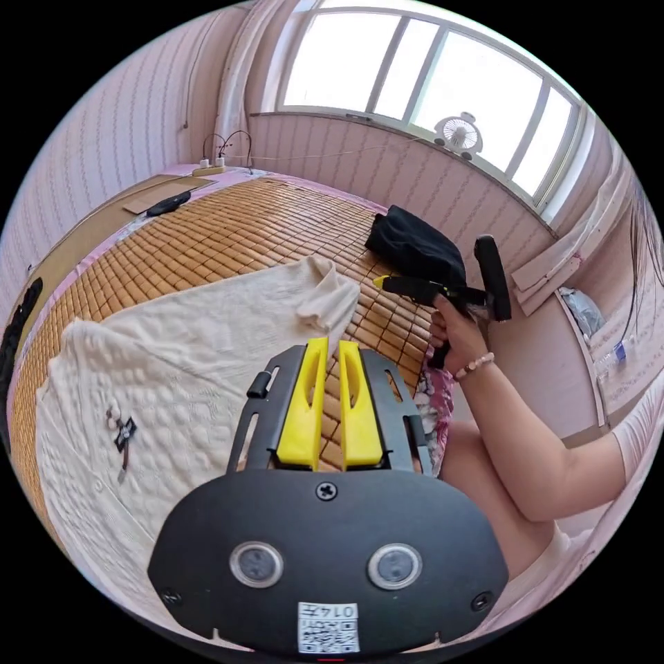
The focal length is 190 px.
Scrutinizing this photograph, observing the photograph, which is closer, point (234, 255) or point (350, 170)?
point (234, 255)

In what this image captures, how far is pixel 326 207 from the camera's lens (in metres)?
0.56

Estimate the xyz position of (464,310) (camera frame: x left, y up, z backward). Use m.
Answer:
(-0.193, 0.041, -0.252)

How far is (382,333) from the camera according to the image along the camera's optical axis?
1.102 ft

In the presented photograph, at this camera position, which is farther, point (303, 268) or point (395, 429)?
point (303, 268)

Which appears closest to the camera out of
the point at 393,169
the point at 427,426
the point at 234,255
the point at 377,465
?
the point at 377,465

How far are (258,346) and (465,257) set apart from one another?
1534 mm

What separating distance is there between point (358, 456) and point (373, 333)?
279 millimetres

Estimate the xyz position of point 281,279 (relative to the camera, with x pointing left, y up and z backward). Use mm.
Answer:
(95, 105, -327)

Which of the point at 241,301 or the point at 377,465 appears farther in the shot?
the point at 241,301

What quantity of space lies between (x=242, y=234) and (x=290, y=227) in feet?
0.40

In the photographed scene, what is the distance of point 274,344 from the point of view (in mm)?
257

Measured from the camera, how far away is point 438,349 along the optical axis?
0.966ft

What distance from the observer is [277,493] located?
0.04 meters

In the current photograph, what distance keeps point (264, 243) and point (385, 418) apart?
0.43m

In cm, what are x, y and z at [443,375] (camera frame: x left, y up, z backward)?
(-19.9, -6.8, -32.0)

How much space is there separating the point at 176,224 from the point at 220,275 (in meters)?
0.33

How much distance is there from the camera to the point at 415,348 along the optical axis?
334 mm

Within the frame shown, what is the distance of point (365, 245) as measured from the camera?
1.457ft

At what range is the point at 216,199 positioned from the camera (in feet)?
1.62

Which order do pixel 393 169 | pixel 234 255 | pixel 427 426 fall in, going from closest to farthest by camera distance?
pixel 427 426, pixel 234 255, pixel 393 169

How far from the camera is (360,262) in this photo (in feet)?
1.34

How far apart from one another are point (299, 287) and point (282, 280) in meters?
0.03
